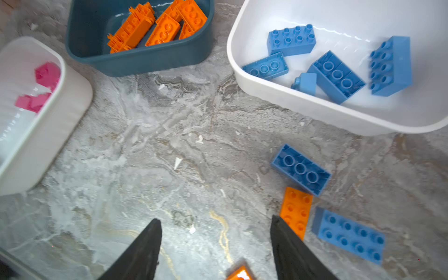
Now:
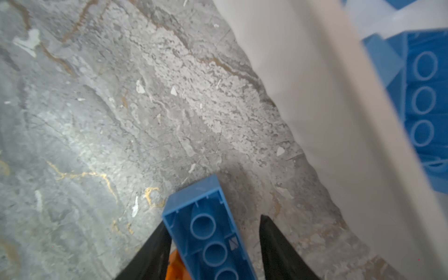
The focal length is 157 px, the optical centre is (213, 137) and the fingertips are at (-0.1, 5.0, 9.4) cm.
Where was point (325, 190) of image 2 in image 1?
[335, 127]
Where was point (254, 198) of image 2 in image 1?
[304, 148]
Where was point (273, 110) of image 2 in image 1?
[288, 111]
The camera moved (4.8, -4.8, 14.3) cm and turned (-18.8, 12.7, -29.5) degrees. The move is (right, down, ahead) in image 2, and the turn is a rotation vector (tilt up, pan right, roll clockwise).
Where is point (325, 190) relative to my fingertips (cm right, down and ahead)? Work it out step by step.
In image 1: (335, 127)
Lens distortion: small
Corrected for the turn = (335, 127) rotated by (18.8, -12.7, 29.5) degrees = (292, 128)
Shift in y = 128 - 190 = -62 px
Pixels from centre = 128 - 137 = -9 px
Depth = (focal length · move down - pixels from centre · move ahead) / shift = (157 · (-4.8) - (-9) · 14.3) / (-62) = (-753.6 - (-128.7)) / (-62) = -624.9 / (-62) = 10.1 cm
Right of the camera ≈ 7.3 cm
Down from the camera ≈ 3.2 cm
Offset = (right, down, depth) - fingertips = (7.3, 3.2, 10.1) - (-0.1, 5.0, 9.4) = (7.4, -1.8, 0.7) cm
Would closing now pinch that exact spot? no
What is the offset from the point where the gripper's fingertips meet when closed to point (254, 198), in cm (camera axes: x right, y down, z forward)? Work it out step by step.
In image 1: (304, 148)
Lens distortion: small
Corrected for the turn = (304, 148) rotated by (18.8, -12.7, 29.5) degrees = (260, 131)
Shift in y = 131 - 198 = -67 px
Pixels from centre = 131 - 137 = -6 px
Depth = (focal length · move down - pixels from centre · move ahead) / shift = (157 · (-4.8) - (-6) · 14.3) / (-67) = (-753.6 - (-85.8)) / (-67) = -667.8 / (-67) = 10.0 cm
Right of the camera ≈ 2.7 cm
Down from the camera ≈ 3.7 cm
Offset = (right, down, depth) - fingertips = (2.7, 3.7, 10.0) - (-0.1, 5.0, 9.4) = (2.8, -1.3, 0.6) cm
Would closing now pinch that exact spot? maybe
